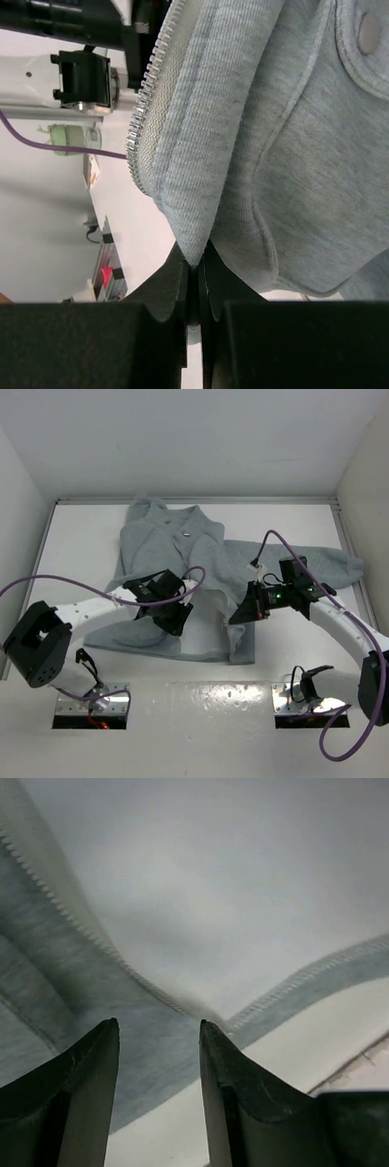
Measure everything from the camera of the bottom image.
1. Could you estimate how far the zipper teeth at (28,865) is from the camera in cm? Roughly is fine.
Roughly 15cm.
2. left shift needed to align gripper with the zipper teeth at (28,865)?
Yes
